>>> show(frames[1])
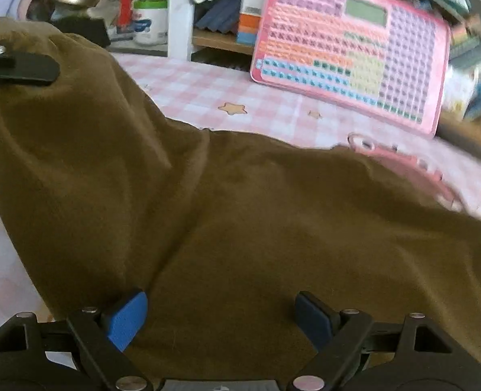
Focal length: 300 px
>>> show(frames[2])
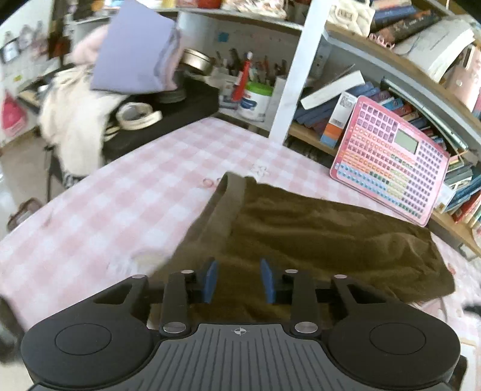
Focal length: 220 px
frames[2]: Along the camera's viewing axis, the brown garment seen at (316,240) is 28 centimetres out.
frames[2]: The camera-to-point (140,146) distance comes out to 40 centimetres.
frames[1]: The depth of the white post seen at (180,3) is 44 centimetres.
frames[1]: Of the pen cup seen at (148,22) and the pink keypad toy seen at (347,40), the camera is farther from the pen cup.
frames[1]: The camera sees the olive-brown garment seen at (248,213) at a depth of 20 centimetres.
